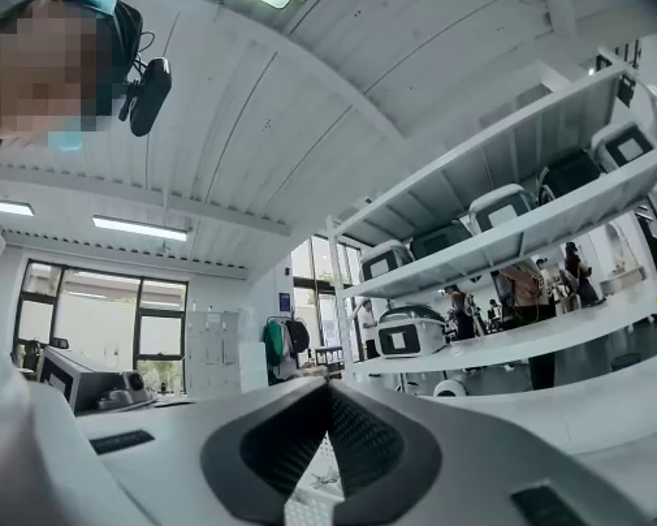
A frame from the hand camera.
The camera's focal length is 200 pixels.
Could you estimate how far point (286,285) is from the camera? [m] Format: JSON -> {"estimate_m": 4.07}
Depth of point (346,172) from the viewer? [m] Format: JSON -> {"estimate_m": 2.00}
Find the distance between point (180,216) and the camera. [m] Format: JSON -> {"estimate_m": 2.16}
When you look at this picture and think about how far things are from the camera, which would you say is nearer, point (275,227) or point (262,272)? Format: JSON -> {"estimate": "point (275,227)"}
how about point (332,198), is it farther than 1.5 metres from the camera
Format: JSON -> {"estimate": true}
